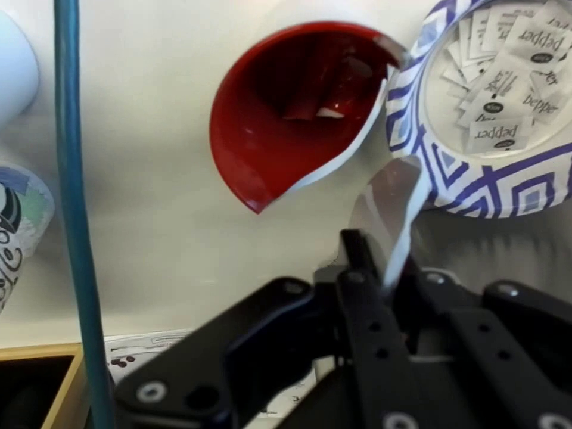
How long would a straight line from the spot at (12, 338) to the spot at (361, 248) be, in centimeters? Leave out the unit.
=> 39.2
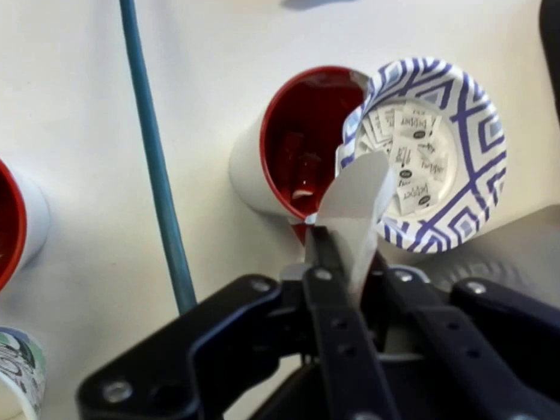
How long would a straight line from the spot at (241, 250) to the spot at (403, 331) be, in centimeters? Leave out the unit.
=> 23.4
